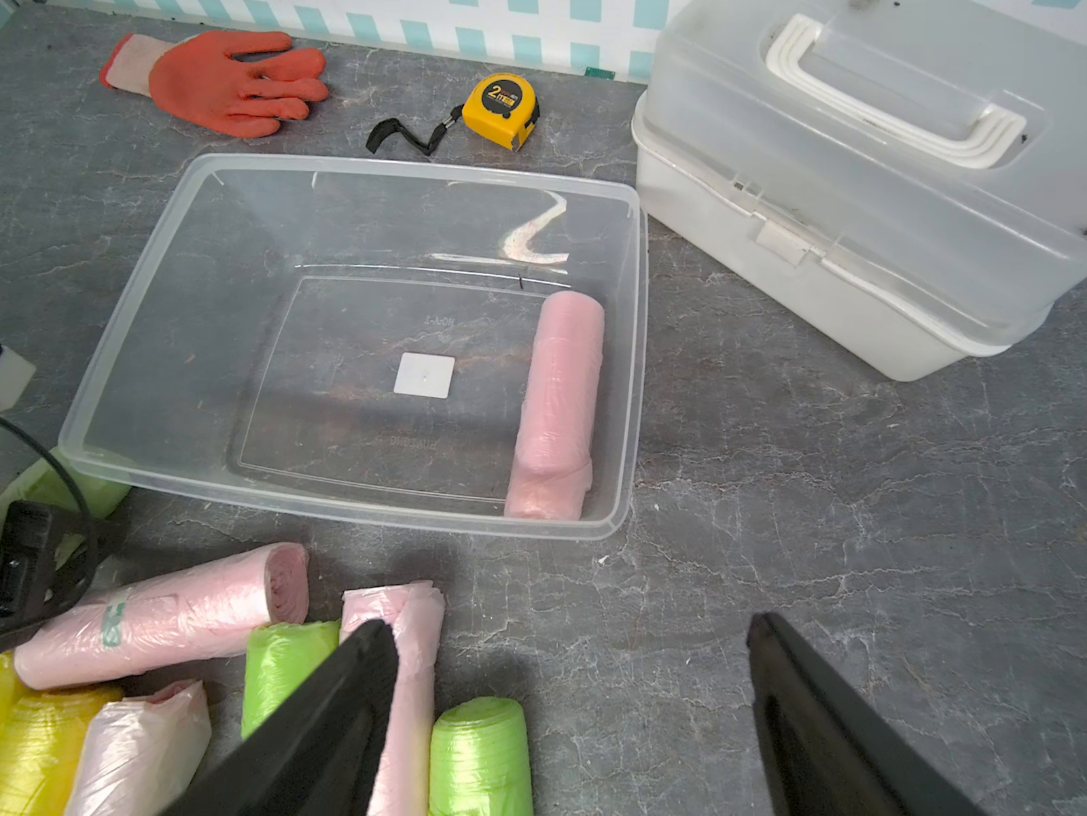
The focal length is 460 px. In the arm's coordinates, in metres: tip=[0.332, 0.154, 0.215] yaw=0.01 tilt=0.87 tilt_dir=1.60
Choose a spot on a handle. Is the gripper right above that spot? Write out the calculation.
Handle: at (887, 112)
Where the gripper would land: (576, 622)
Offset right in the image ~ 0.170 m
Offset up in the image ~ 0.242 m
Image right, in the arm's axes = (cos(yaw), sin(yaw)) = (cos(0.01), sin(0.01)) = (1.000, 0.010)
Image up, in the arm's axes = (-sin(yaw), cos(yaw)) = (-0.010, 1.000)
Move = offset right * image right + offset up * image up = 0.170 * (1.000, 0.010) + 0.242 * (-0.010, 1.000) = (0.168, 0.244) m
Target = tip + move = (0.332, 0.154) + (0.168, 0.244) = (0.500, 0.398) m
Distance to move = sqrt(0.168**2 + 0.244**2) = 0.296 m
Lined up (within 0.02 m)? 0.296 >= 0.02, so no
